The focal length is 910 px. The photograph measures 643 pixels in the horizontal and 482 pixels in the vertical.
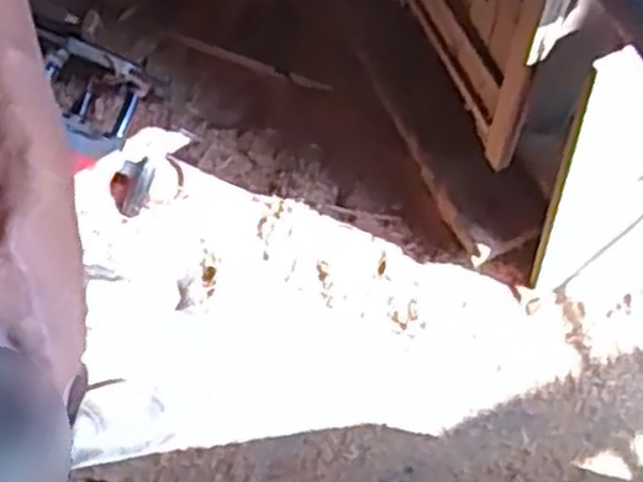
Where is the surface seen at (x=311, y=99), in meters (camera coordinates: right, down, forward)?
(-0.017, -0.229, 1.472)

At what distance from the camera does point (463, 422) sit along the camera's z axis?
1332mm

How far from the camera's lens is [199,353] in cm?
135.8

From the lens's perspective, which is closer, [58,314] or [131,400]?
[58,314]

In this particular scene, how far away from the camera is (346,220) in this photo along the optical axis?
1.397 metres

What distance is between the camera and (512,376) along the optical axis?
135.1 centimetres

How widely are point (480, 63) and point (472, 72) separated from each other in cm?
3.1

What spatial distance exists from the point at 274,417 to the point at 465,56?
0.574m

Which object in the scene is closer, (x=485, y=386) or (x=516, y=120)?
(x=516, y=120)

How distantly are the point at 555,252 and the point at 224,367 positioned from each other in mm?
506

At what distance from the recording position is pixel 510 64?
3.404 feet

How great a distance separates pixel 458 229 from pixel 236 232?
1.100 ft

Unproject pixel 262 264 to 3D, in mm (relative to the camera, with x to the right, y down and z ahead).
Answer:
(-92, 36, 1397)

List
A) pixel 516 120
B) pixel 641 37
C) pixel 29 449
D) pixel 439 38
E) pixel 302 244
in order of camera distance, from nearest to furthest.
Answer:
1. pixel 29 449
2. pixel 641 37
3. pixel 516 120
4. pixel 439 38
5. pixel 302 244

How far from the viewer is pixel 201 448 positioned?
4.266 ft

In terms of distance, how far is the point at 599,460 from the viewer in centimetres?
130.8

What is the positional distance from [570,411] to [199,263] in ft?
1.917

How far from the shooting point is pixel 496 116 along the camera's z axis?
1.128m

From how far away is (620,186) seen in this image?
3.865 feet

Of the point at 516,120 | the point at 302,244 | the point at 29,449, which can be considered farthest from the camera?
the point at 302,244

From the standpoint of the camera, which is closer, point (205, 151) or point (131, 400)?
point (131, 400)

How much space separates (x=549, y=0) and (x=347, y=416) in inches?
27.26

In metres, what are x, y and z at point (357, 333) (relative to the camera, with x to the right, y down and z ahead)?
(0.052, 0.138, 1.373)
